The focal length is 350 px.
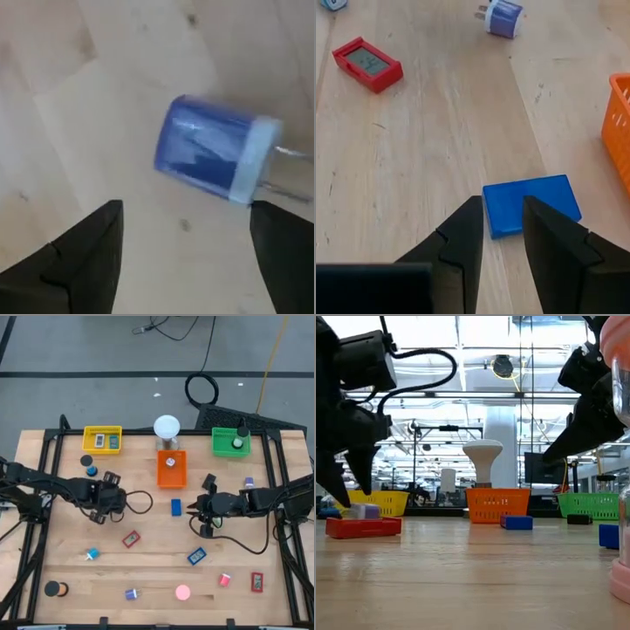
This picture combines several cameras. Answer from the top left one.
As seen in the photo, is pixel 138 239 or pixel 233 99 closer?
pixel 233 99

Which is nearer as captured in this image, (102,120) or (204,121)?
(204,121)

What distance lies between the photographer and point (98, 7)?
14.2cm

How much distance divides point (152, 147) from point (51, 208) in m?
0.08

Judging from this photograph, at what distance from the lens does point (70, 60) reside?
157mm

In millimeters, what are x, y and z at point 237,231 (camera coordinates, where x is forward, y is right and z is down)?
(141, 32, 30)

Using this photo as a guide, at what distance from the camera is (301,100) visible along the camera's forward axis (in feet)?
0.38

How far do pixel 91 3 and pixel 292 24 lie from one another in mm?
81

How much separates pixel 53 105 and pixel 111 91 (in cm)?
3.6

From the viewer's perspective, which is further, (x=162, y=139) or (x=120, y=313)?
(x=120, y=313)

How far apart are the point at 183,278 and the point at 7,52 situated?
5.53 inches

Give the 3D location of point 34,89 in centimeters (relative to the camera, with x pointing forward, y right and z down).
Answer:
(17.2, -6.1, -3.4)

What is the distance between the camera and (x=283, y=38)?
0.370ft

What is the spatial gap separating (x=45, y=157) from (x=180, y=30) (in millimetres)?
98

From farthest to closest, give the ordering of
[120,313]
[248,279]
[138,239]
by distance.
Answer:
[120,313] > [138,239] > [248,279]

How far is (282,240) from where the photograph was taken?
0.09 m

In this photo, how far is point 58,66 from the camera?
0.526ft

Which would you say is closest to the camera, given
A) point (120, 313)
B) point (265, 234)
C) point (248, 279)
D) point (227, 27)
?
point (265, 234)

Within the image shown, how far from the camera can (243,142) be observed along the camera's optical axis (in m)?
0.10

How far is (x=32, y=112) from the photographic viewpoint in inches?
6.97

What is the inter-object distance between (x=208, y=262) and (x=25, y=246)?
0.12 meters

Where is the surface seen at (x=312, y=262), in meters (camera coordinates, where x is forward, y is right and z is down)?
(0.073, 0.033, 0.022)

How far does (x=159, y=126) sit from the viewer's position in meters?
0.14
